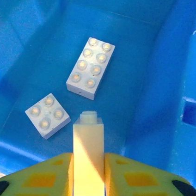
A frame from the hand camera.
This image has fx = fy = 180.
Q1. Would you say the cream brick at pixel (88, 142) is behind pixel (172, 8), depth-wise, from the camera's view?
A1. nope

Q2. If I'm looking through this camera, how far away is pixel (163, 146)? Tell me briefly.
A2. Somewhere near 8.8cm.

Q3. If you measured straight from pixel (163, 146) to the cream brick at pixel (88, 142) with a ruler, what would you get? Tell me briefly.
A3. roughly 3.6cm

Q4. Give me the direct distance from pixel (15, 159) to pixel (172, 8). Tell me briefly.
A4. About 20.8cm.

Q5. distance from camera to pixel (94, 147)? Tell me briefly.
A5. Roughly 9.1cm from the viewpoint.

